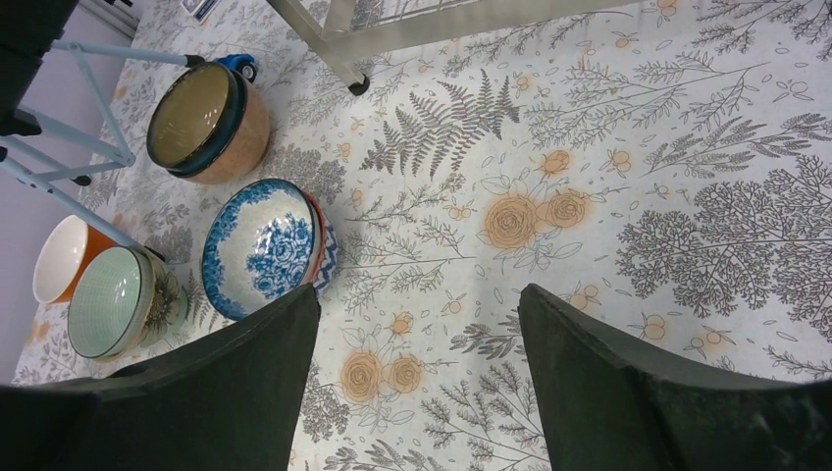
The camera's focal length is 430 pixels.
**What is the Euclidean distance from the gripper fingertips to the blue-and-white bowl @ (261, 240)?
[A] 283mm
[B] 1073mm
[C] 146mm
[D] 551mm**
[A] 283mm

